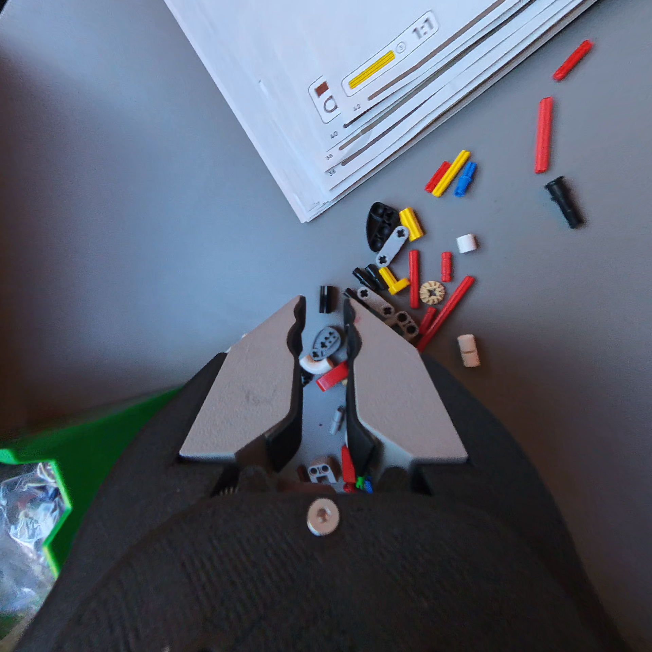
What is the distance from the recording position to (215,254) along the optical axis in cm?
17.6

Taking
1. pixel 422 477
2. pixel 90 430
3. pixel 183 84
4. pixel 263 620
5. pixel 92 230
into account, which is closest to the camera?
pixel 263 620

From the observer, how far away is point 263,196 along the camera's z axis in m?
0.163

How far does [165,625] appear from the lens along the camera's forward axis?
1.52 inches

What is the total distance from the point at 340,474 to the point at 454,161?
192mm

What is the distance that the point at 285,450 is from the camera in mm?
73

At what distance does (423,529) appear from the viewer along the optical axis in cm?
4.8

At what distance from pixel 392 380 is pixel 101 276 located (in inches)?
8.80

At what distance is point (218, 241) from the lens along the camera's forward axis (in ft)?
0.573

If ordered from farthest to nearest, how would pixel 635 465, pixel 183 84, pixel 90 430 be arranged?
pixel 183 84 > pixel 635 465 > pixel 90 430

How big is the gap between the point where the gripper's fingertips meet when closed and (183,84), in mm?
155

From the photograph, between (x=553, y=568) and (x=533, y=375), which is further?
(x=533, y=375)

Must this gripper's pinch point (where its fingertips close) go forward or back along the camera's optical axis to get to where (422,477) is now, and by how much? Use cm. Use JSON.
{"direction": "back", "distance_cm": 9.2}

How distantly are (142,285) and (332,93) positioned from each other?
0.555ft

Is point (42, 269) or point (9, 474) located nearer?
point (9, 474)

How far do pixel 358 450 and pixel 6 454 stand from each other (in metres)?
0.116

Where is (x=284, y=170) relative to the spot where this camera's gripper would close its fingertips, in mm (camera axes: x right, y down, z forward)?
(-23, -74, 4)

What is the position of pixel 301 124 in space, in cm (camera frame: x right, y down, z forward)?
(-1.4, -11.0, 14.9)

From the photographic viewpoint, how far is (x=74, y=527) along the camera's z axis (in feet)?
0.335

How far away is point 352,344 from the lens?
0.107 m

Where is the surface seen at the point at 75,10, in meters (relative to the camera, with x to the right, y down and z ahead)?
(-0.157, -0.198, 0.172)

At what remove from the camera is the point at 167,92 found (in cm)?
16.7

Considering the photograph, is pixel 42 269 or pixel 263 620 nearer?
pixel 263 620

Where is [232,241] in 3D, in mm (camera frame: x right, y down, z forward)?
(-59, -53, 172)

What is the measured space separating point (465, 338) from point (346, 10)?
0.174 m

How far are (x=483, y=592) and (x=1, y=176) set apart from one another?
1.145ft

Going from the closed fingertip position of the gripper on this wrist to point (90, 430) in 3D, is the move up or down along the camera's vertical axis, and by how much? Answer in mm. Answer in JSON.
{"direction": "down", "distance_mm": 60}
